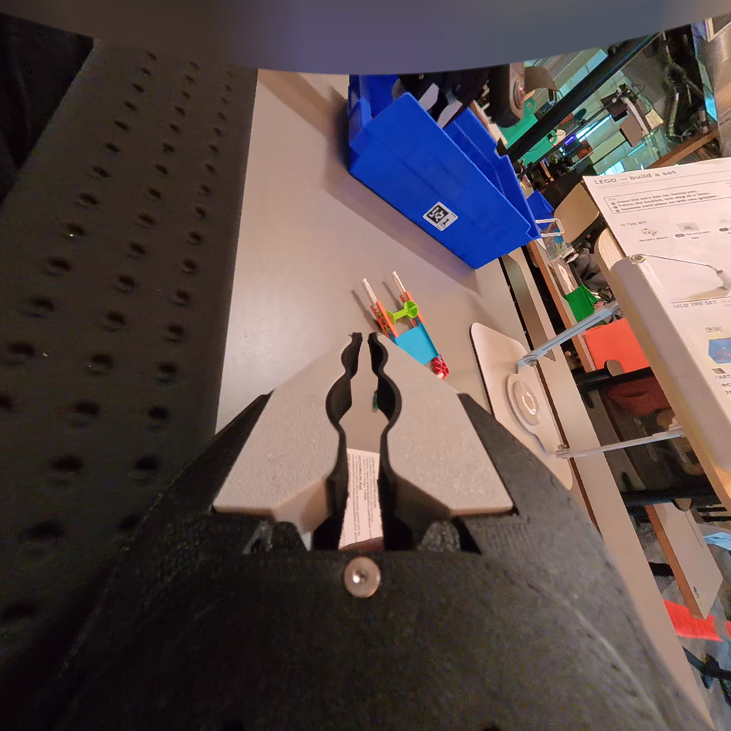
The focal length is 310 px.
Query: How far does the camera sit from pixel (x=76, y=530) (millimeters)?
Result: Roughly 109 mm from the viewpoint.
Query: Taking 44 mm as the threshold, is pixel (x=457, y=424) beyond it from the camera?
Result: yes
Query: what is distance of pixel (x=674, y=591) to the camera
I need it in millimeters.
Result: Close to 2960 mm.
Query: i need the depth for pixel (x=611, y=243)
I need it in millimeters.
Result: Estimated at 349 mm.
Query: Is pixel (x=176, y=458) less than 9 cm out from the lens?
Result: no
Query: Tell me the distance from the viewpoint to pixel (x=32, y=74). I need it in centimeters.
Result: About 15.5 cm from the camera.
